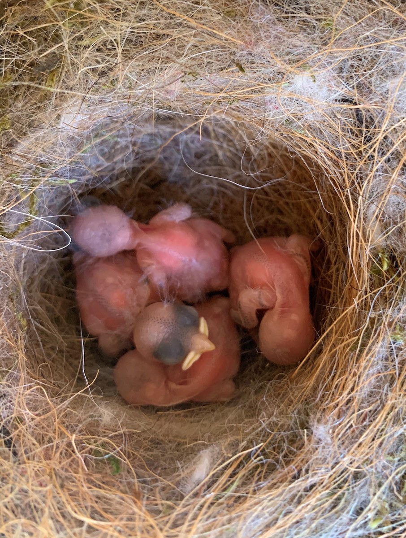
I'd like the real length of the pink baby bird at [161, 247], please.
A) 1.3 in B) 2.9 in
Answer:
A)
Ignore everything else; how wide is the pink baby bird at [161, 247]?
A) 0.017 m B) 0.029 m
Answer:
A)
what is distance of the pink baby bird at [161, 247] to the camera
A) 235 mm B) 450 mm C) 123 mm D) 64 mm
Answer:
C)
